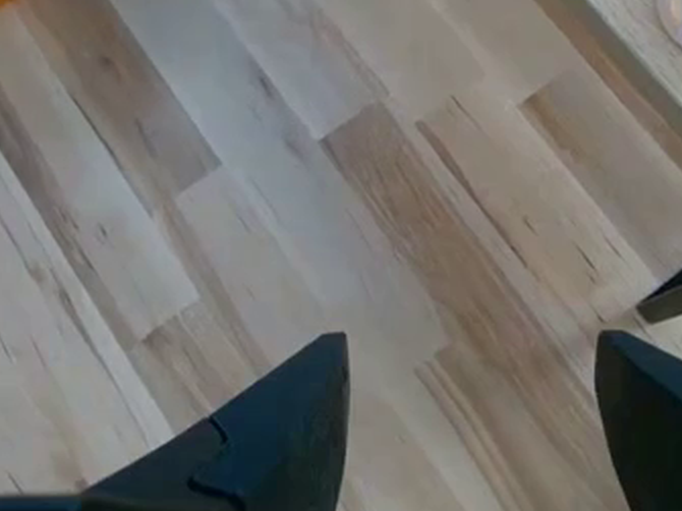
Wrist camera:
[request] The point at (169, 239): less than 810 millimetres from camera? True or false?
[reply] True
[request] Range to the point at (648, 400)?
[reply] About 82 millimetres
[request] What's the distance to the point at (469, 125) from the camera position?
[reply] About 320 millimetres
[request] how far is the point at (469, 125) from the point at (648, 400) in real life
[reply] About 253 millimetres
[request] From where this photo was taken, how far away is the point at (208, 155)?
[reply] About 335 millimetres
